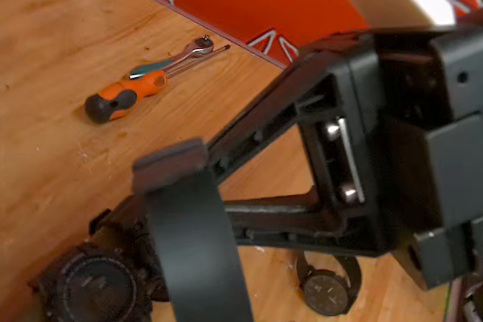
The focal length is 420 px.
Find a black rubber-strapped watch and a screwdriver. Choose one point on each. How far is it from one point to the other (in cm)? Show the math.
Black rubber-strapped watch: at (332, 292), depth ≈ 33.9 cm
Screwdriver: at (108, 105), depth ≈ 37.5 cm
Difference in the image plane ≈ 24.4 cm
Depth difference = 37.5 - 33.9 = 3.6 cm
Total distance = √(difference in the image plane² + depth difference²) = √(24.4² + 3.6²) = 24.7 cm
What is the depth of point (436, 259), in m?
0.133
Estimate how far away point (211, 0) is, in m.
0.610
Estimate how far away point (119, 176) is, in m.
0.360
